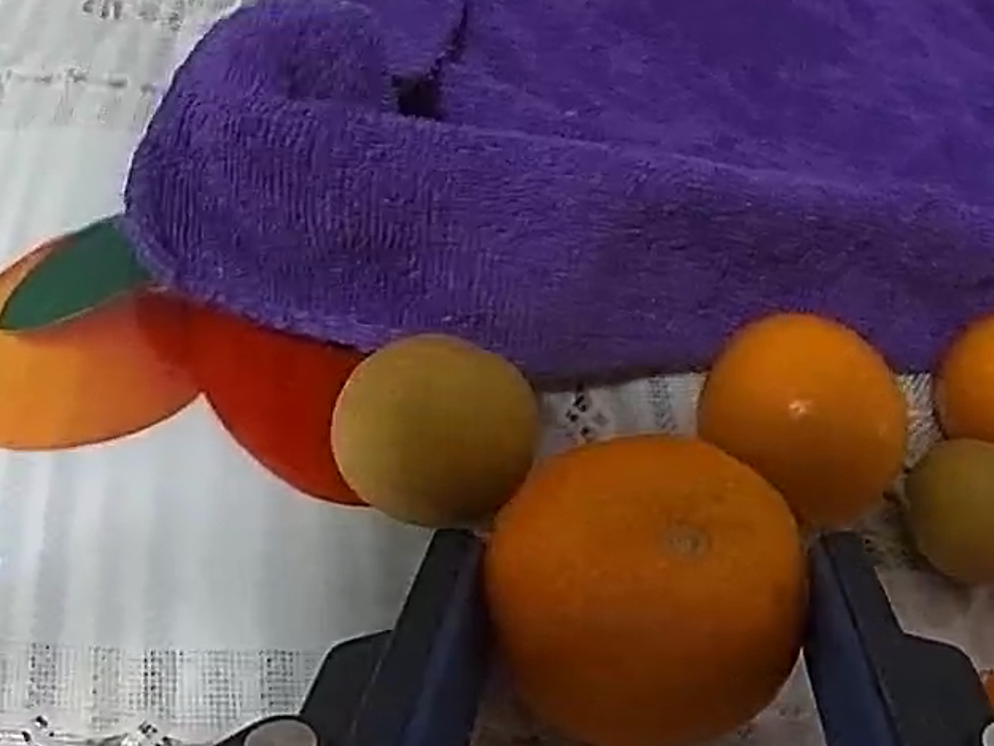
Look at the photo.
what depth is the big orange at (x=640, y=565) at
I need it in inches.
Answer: 4.0 in.
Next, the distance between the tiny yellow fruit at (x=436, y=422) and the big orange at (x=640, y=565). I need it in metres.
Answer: 0.034 m.
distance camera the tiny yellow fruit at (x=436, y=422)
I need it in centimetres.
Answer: 12.0 cm.
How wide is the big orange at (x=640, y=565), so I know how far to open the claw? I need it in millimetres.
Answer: 36 mm.
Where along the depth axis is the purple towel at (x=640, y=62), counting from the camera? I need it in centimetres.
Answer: 21.6 cm.
